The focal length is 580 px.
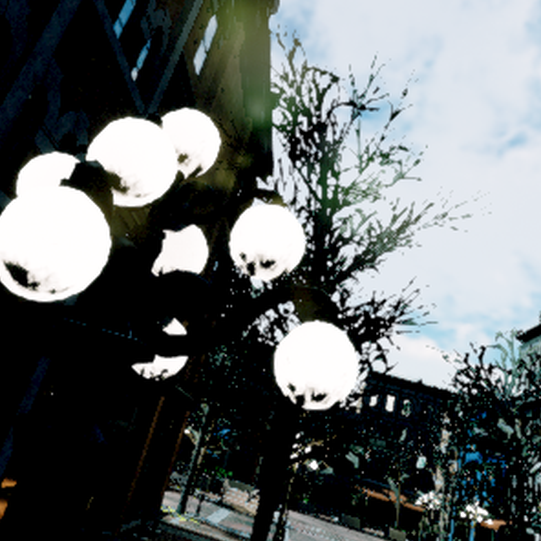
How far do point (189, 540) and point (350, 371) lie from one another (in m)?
19.8

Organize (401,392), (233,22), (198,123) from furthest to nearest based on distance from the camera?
(401,392) > (233,22) > (198,123)

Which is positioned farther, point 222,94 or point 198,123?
point 222,94

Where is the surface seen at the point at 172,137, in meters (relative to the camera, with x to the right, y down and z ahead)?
(-0.34, -0.46, 1.95)

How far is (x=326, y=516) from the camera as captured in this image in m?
54.7

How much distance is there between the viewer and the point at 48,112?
6028mm

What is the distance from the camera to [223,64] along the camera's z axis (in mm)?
14852

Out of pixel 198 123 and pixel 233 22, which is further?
pixel 233 22

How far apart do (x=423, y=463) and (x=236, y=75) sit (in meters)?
22.1

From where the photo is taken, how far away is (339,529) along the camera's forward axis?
1819 inches

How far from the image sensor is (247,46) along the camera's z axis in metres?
17.0

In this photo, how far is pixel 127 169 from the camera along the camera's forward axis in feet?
4.95

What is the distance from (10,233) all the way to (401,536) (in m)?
53.9

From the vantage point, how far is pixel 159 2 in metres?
8.01

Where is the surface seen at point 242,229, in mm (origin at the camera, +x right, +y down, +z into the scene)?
(-94, -145, 1875)

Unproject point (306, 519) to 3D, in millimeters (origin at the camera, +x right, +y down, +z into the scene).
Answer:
(2433, 16923, 45173)

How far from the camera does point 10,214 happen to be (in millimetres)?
1203

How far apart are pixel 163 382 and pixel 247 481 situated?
42570 mm

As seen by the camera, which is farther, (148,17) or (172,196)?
(148,17)

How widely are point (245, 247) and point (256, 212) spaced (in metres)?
0.12

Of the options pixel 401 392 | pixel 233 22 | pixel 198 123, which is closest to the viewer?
pixel 198 123

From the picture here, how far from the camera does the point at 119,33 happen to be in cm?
746

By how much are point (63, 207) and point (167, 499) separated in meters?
31.4
